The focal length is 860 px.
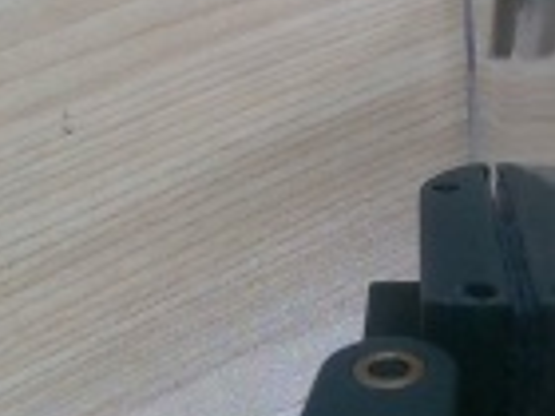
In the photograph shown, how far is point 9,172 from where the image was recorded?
19.9cm

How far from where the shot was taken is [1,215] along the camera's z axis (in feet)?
0.64

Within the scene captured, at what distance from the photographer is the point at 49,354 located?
0.577 ft

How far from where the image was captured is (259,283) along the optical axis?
17.4 centimetres

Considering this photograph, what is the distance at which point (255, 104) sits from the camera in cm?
19.6

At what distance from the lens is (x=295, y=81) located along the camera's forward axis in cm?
19.7

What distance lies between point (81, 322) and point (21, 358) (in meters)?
0.01

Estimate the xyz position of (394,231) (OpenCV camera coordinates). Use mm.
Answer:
(24, 5, 174)

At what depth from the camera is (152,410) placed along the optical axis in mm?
166

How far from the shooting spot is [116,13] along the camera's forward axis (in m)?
0.22

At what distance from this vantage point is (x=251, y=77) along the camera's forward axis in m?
0.20

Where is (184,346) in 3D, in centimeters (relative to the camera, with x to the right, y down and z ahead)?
(-1.7, 2.7, 17.1)

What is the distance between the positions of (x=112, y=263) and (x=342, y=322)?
4.9 cm

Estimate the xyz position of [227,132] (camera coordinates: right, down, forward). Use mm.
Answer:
(-10, -16, 194)
